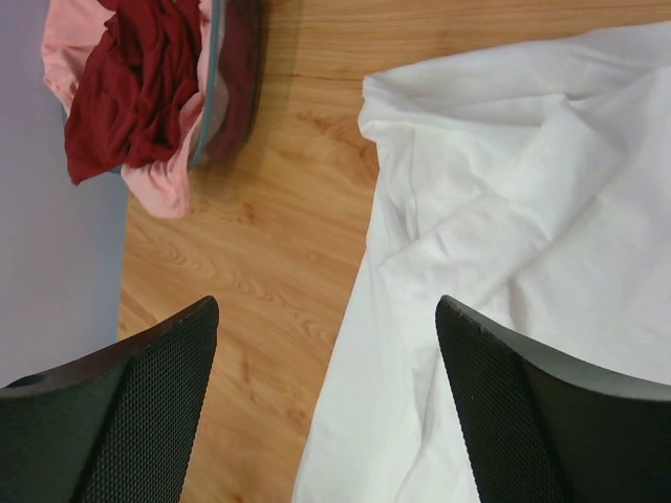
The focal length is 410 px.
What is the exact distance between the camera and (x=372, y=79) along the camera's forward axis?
0.980ft

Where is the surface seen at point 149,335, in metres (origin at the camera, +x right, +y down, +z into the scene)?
(-0.046, 0.022, 0.101)

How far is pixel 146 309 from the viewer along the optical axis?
2.011 feet

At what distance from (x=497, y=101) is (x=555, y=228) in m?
0.09

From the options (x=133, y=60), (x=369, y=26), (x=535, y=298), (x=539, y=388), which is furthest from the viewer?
(x=133, y=60)

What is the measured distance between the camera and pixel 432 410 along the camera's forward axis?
1.064 feet

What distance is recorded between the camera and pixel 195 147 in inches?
14.91

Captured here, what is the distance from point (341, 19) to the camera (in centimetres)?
36.0

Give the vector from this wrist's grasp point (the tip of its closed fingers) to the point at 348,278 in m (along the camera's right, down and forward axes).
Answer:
(0.017, 0.006, 0.222)

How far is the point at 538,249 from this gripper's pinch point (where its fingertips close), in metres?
0.18

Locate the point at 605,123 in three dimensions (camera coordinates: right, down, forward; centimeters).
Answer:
(16.5, -7.6, 24.1)

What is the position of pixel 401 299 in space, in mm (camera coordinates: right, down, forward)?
(54, 38, 314)

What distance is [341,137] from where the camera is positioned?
0.37 metres

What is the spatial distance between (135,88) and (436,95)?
0.31 metres

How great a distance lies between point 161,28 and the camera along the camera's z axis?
394 millimetres

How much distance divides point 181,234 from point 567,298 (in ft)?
1.49

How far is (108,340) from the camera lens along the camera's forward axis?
0.73m

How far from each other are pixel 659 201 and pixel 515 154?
0.08 meters

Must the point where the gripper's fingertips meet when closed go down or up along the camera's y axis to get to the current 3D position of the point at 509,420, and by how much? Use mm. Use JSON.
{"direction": "down", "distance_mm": 17}

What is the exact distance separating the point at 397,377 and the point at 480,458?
0.804ft

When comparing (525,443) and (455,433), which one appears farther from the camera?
(455,433)

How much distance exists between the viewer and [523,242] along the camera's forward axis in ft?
0.89

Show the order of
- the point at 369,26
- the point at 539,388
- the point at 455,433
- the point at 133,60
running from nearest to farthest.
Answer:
the point at 539,388 → the point at 455,433 → the point at 369,26 → the point at 133,60

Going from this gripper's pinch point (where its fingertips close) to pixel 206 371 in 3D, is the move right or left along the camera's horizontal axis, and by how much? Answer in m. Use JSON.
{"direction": "left", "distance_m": 0.039}

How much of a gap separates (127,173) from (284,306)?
0.23 m

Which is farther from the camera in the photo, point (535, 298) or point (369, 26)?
point (369, 26)

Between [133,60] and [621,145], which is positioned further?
[133,60]
